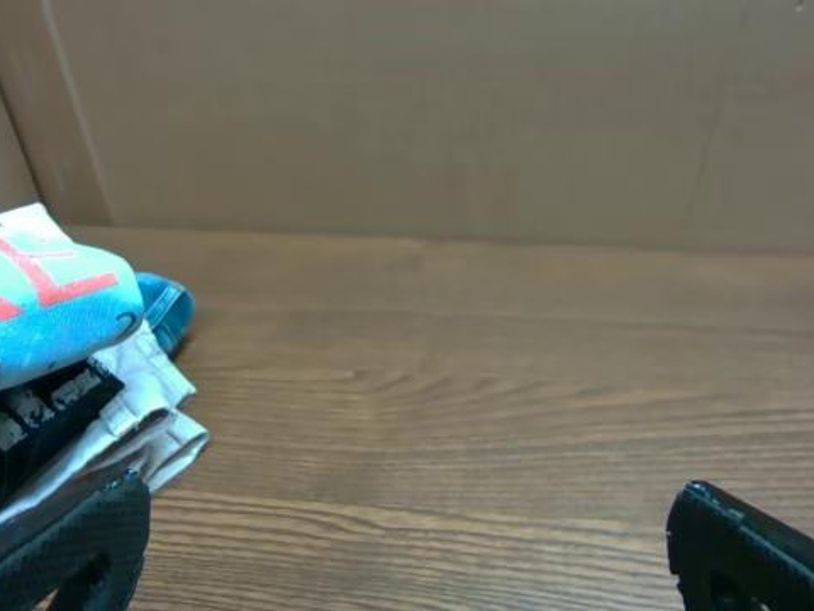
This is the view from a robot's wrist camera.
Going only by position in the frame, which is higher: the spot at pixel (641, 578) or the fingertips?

In the frame, the fingertips appear higher than the spot at pixel (641, 578).

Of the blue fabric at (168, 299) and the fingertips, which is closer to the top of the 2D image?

The blue fabric at (168, 299) is nearer the top of the 2D image than the fingertips.

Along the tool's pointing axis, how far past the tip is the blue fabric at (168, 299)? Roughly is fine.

The blue fabric at (168, 299) is 0.29 m ahead.

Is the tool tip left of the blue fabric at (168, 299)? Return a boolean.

false

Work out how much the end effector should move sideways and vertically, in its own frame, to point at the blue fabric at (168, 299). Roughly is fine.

The gripper should go 0.18 m left and 0.10 m down.

